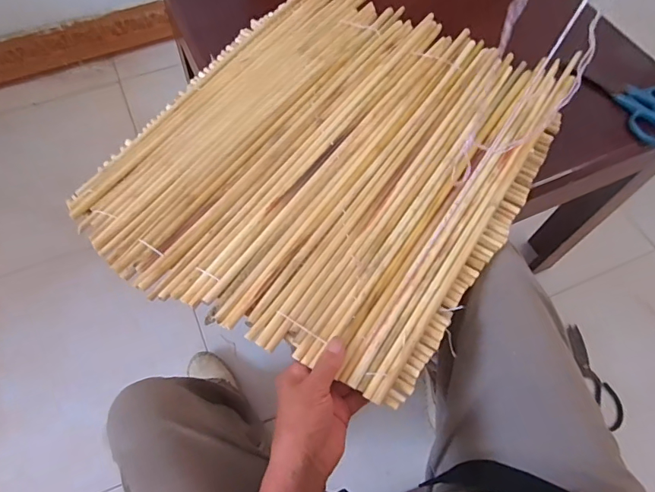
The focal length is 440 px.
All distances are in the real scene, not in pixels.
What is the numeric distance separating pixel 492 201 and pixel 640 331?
26.28 inches

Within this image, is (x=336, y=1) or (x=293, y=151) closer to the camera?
(x=293, y=151)

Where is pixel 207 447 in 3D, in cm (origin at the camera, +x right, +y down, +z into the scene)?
(-11.0, 18.4, 38.7)

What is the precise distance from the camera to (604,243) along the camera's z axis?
0.971m

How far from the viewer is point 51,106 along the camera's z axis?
1072mm

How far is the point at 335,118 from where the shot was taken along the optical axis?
0.534 metres

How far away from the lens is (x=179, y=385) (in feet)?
1.440

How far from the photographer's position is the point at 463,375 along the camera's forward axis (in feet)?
1.486

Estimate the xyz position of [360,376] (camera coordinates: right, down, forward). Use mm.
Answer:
(29, 116, 387)

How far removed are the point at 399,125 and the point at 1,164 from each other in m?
0.957

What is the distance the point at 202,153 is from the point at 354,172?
17.9 centimetres

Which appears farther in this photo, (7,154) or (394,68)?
(7,154)

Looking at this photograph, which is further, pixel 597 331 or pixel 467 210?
pixel 597 331

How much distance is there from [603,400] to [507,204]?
557mm

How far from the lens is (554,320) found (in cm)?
46.3

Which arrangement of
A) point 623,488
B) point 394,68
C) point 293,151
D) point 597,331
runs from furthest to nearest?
point 597,331 → point 394,68 → point 293,151 → point 623,488

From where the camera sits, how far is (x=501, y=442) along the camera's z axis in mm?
420

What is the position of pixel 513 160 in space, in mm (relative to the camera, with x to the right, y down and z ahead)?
(207, -95, 506)

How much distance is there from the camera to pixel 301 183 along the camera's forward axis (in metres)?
0.486

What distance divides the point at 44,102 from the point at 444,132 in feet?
3.413

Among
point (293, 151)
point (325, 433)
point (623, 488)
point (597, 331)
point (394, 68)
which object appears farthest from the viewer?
point (597, 331)

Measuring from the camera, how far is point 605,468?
39.6 cm

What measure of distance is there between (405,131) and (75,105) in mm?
939
